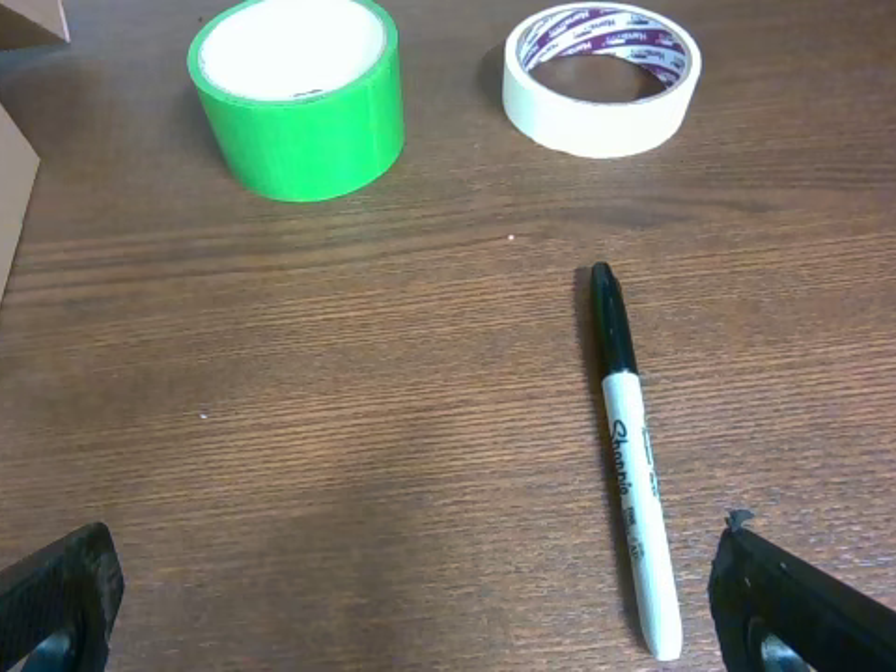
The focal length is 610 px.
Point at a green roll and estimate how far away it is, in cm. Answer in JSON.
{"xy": [295, 68], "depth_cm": 29.5}
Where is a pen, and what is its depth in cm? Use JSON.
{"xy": [622, 389], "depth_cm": 20.5}
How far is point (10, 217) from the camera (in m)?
0.27
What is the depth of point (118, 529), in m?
0.20
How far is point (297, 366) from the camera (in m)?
0.23
